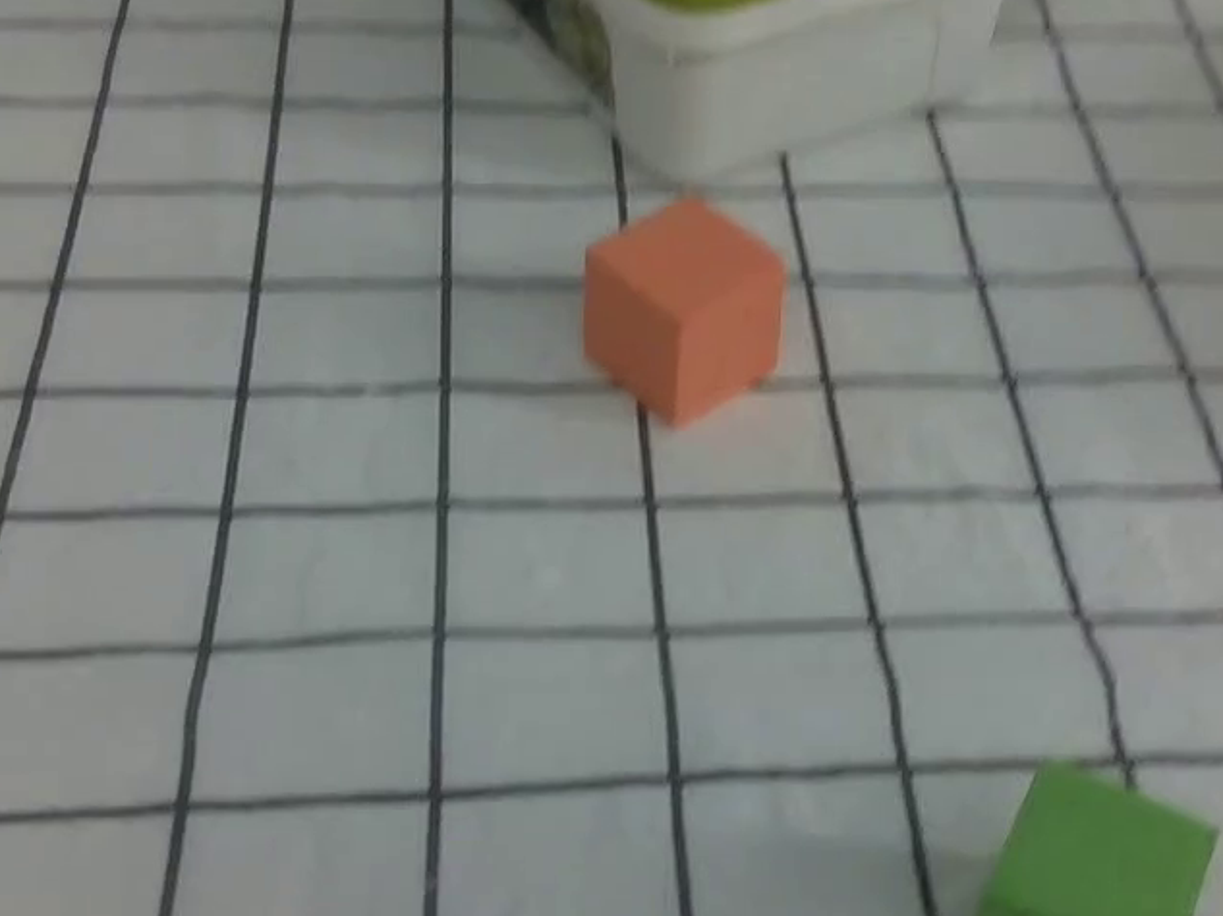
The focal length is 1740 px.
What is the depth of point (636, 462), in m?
0.419
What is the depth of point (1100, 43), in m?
0.571
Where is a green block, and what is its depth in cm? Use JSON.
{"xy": [1096, 886], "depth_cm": 30.8}
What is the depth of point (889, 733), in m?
0.370
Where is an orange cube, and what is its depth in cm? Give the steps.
Pixel: (684, 277)
Endpoints: (592, 359), (778, 258)
Apparent span = √((778 − 592)² + (359 − 258)²) = 212 px
Physical span ≈ 5.3 cm
Distance from the camera = focal length × physical span ÷ apparent span = 1740 × 5.3 ÷ 212 = 43.5 cm
